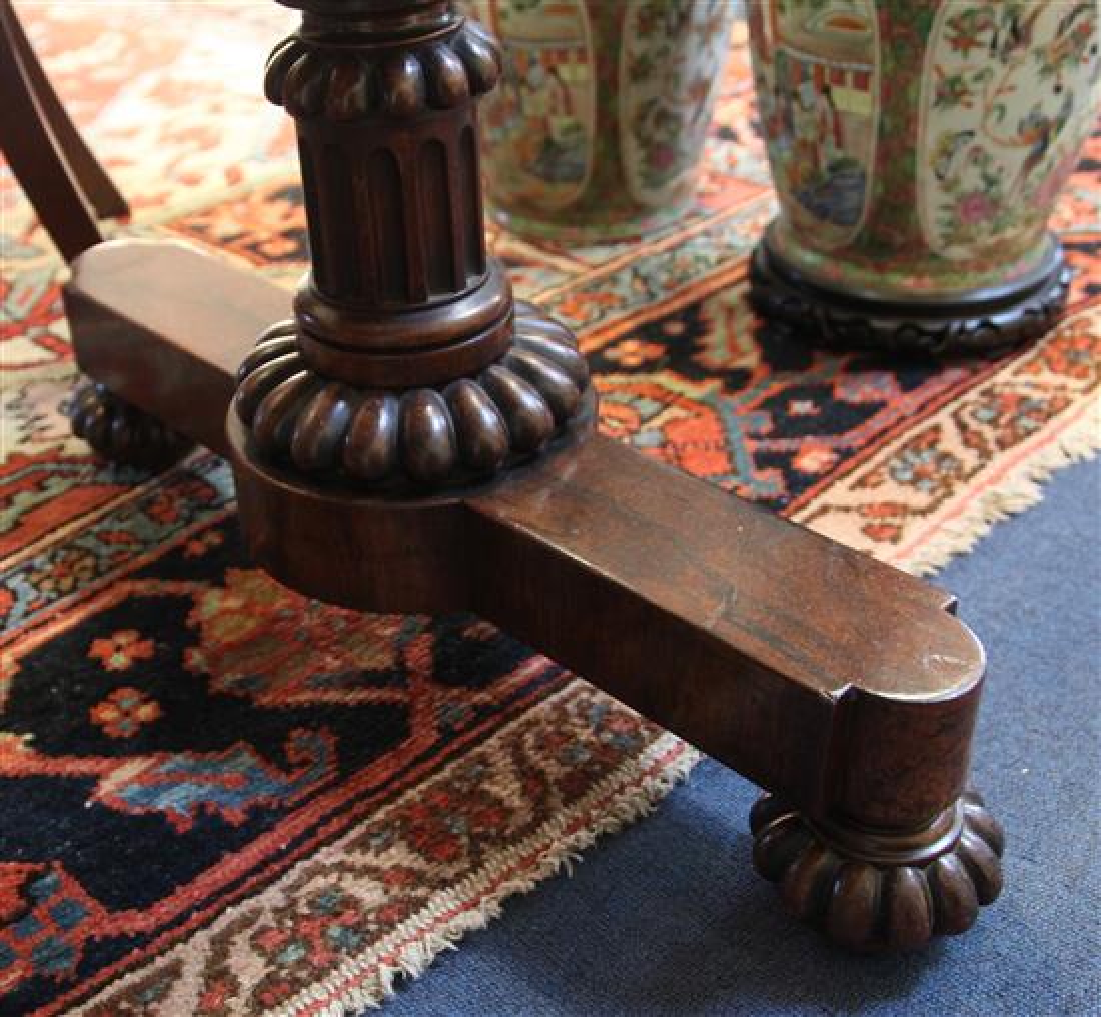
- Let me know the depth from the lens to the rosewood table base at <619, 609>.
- It's roughly 1.157 metres from the lens.
